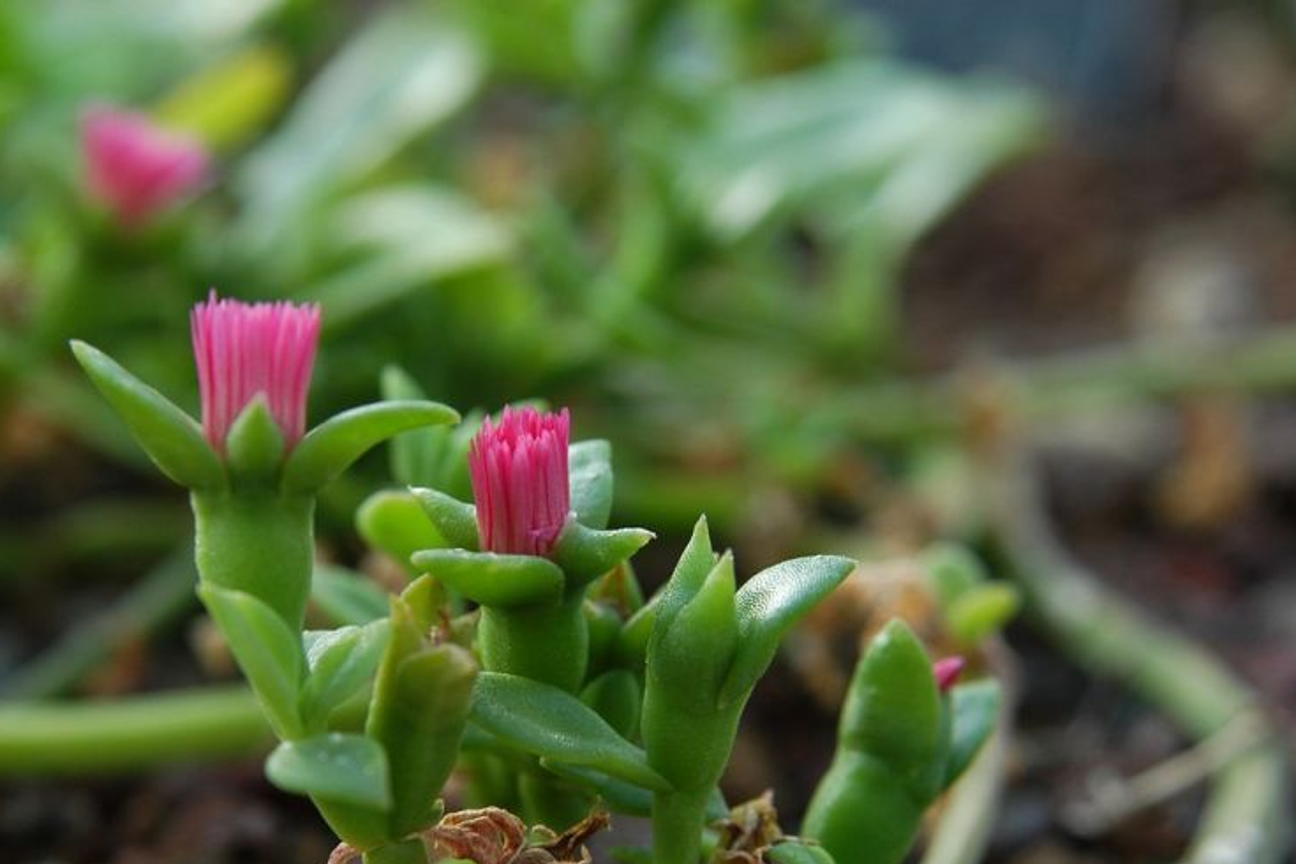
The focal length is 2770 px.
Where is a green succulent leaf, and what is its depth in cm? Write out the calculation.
Location: (558, 729)
Edges: (475, 688), (669, 783)
Size in pixels = √((669 − 475)² + (783 − 688)²) = 216 px
Actual size ≈ 1.5 cm
Depth = focal length × actual size / size in pixels = 2770 × 1.5 / 216 = 19.2 cm
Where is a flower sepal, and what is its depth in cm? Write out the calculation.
Location: (355, 439)
Edges: (281, 482), (439, 402)
Size in pixels = √((439 − 281)² + (482 − 402)²) = 177 px
Actual size ≈ 1.2 cm
Depth = focal length × actual size / size in pixels = 2770 × 1.2 / 177 = 18.8 cm
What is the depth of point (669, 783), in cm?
19.1
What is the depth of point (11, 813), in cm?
28.1
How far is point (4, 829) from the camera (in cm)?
27.9
